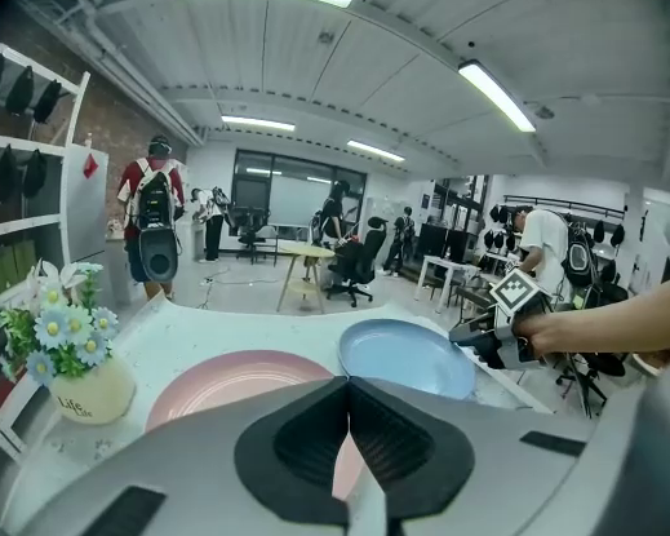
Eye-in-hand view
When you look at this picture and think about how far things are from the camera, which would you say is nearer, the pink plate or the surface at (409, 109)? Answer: The pink plate
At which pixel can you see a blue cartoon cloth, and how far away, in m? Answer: Not in the image
